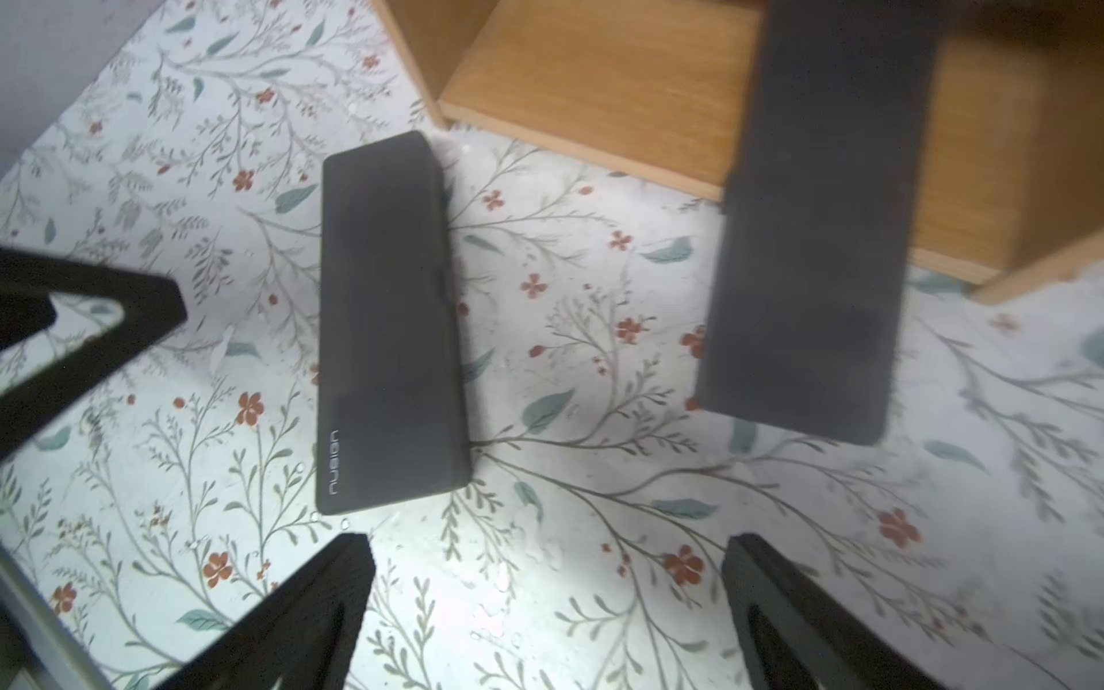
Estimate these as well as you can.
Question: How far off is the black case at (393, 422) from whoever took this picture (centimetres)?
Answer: The depth is 19.3 cm.

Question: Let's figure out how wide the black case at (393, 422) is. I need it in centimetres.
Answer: Maybe 7.6 cm.

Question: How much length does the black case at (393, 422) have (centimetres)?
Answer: Best guess, 20.3 cm.

